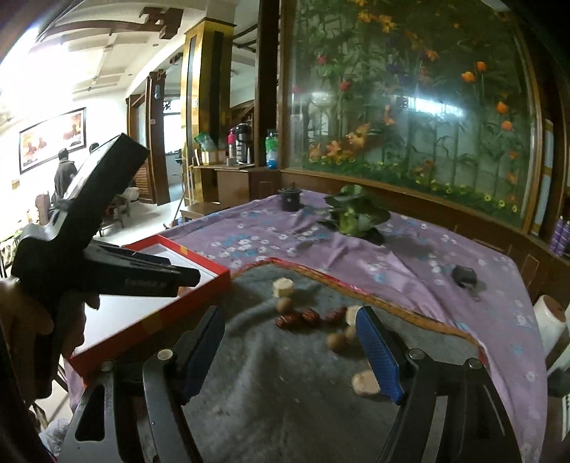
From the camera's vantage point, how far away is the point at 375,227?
56.1 centimetres

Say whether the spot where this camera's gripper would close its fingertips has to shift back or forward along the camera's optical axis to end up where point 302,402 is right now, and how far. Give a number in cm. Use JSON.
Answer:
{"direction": "forward", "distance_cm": 4.3}

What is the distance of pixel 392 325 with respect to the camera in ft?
0.832

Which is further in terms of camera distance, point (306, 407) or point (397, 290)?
point (397, 290)

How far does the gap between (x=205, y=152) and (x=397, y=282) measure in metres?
2.119

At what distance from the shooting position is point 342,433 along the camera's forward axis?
5.53 inches

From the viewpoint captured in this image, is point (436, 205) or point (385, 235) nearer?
point (385, 235)

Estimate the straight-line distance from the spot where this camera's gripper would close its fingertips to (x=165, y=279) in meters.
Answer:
0.087

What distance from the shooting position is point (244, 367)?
0.204m

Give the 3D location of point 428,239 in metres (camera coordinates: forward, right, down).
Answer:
(0.507, 0.383, -0.037)

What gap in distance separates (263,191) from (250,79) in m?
3.497

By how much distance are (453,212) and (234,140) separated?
1.906 m

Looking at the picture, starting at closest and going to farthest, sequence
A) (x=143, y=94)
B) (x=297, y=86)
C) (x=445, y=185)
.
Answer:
(x=445, y=185), (x=297, y=86), (x=143, y=94)

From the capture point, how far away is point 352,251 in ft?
1.434

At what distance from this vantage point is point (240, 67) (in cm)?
333.7

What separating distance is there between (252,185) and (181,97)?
61.67 inches

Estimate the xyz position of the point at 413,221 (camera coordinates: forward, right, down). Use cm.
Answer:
(60.6, 39.5, -9.9)

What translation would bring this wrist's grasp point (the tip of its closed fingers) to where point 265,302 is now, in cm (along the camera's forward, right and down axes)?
(16.7, -3.1, 3.1)

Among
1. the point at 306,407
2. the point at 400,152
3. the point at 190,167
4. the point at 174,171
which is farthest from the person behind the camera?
the point at 174,171

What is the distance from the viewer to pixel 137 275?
0.112 meters

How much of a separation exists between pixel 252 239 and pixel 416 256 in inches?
14.53

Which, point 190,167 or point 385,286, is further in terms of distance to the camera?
point 190,167

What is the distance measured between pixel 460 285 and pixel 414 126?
1.171 metres

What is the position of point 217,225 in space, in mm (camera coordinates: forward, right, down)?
(557, -183, -74)

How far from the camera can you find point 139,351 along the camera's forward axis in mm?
198

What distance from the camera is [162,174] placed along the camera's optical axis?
129.24 inches

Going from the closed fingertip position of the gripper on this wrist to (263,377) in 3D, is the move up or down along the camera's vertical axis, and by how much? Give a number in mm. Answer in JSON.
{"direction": "down", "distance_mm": 88}
